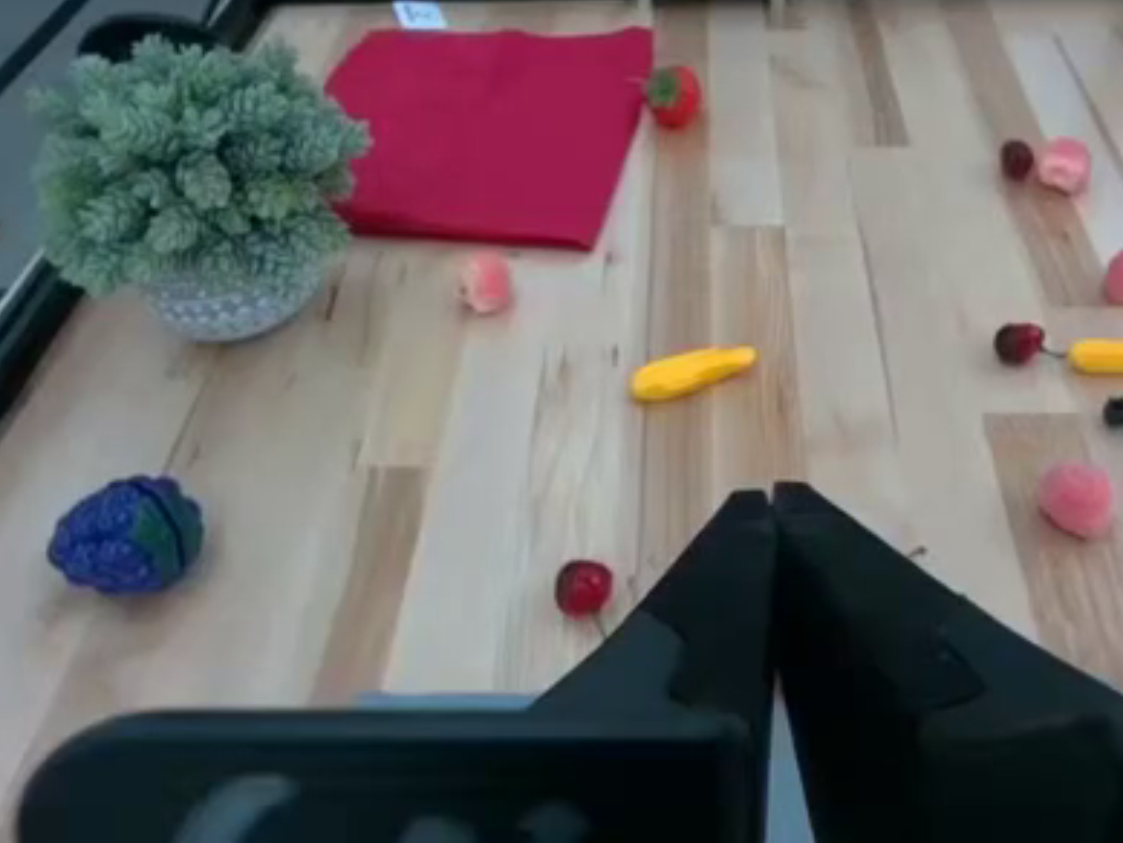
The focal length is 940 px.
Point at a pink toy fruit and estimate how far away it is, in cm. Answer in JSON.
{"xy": [1078, 486], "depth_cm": 41.2}
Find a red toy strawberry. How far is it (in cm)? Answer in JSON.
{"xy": [674, 90], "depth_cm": 61.4}
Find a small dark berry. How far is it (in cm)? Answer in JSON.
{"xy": [1121, 411], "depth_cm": 44.9}
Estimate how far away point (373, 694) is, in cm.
36.8
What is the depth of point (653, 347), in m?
0.49
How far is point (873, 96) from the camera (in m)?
0.66
